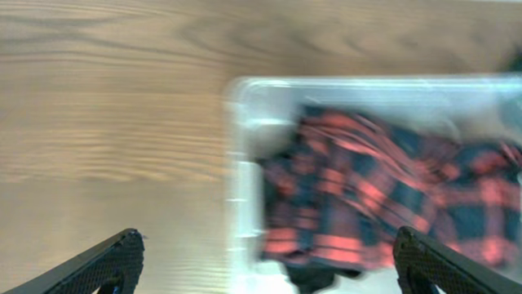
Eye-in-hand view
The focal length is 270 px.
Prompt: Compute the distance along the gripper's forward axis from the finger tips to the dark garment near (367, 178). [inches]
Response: 8.0 inches.

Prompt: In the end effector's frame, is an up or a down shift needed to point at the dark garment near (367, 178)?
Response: Down.

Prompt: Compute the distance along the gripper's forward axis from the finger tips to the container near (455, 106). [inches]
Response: 12.6 inches.

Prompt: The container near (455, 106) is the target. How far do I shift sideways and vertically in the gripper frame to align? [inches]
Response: Right 11.7 inches and down 1.9 inches.

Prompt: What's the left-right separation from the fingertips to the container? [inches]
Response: Right 11.7 inches.

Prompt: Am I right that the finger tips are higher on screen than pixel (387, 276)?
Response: Yes.

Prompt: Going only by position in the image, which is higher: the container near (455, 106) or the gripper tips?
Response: The container near (455, 106).

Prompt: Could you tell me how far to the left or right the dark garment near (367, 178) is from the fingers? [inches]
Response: Right 5.0 inches.

